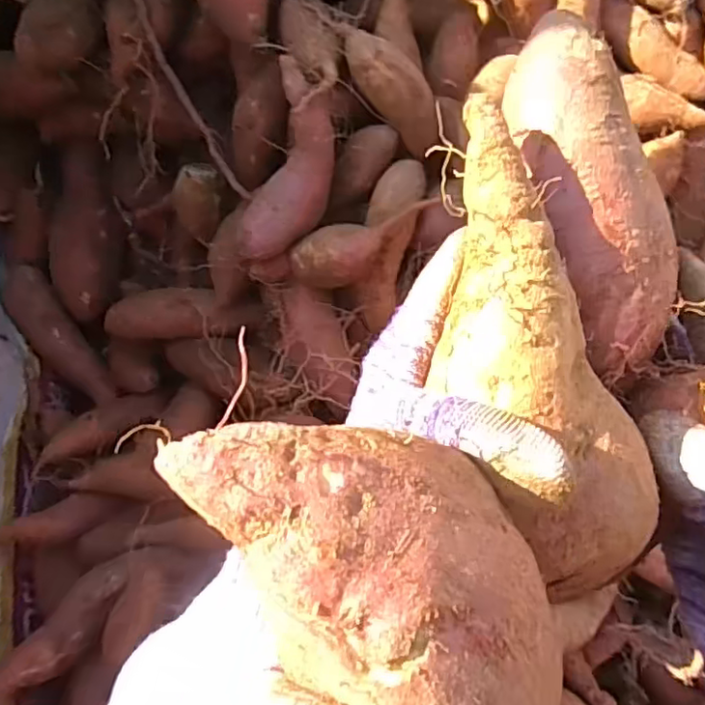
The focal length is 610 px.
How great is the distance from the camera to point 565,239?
0.179 meters

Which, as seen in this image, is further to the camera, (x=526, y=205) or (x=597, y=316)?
(x=597, y=316)

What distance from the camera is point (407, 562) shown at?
4.19 inches

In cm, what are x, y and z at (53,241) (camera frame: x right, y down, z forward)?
(-25.9, -9.9, 56.1)

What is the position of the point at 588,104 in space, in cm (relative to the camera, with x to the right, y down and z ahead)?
(7.2, -7.6, 17.7)

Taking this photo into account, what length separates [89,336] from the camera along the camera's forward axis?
0.574 m

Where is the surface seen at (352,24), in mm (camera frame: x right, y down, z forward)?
(0, -247, 446)

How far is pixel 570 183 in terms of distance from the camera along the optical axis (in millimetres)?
177

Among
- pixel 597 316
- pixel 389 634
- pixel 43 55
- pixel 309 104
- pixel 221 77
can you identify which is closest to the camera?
pixel 389 634

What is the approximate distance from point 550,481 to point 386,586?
0.047m

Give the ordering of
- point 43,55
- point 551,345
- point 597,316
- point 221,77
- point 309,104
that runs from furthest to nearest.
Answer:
point 221,77, point 43,55, point 309,104, point 597,316, point 551,345

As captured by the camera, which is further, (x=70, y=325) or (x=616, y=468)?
(x=70, y=325)

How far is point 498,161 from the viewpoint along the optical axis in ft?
0.532

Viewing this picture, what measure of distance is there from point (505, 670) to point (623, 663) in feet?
1.392

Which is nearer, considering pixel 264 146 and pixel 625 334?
pixel 625 334

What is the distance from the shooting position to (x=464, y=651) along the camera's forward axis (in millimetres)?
107

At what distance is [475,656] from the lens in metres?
0.108

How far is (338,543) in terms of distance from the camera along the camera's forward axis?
0.340ft

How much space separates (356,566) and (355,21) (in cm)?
44.5

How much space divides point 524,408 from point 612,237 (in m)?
0.065

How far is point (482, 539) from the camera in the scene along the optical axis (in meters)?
0.116

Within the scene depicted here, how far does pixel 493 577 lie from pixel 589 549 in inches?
2.42

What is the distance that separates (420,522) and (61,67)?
515 millimetres
